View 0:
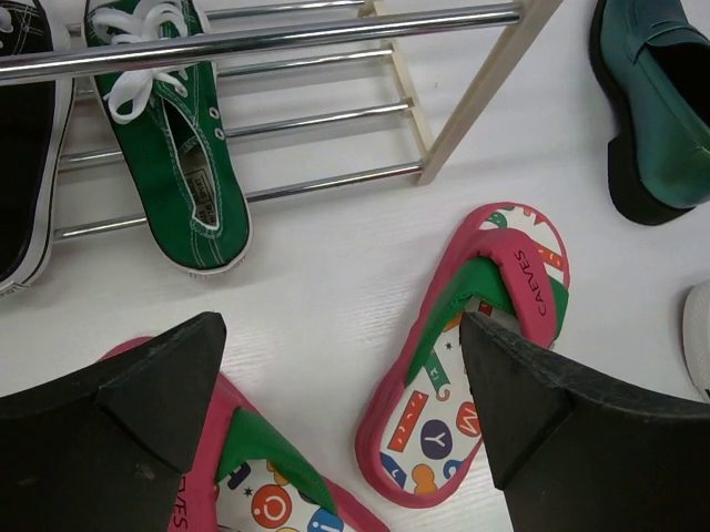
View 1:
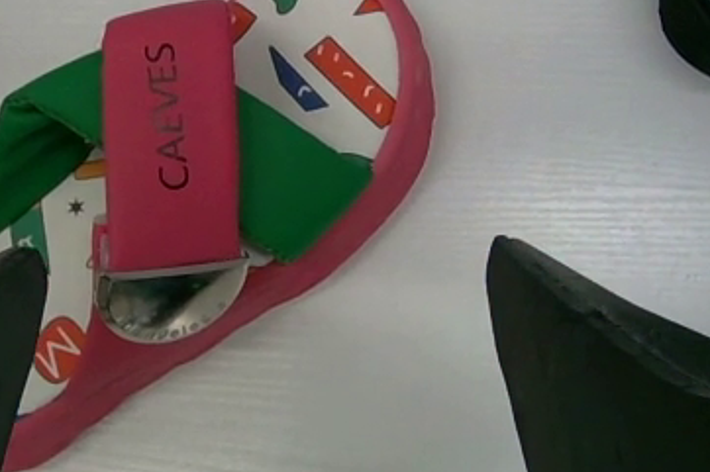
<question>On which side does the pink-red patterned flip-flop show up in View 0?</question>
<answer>right</answer>
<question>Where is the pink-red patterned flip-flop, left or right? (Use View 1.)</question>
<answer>left</answer>
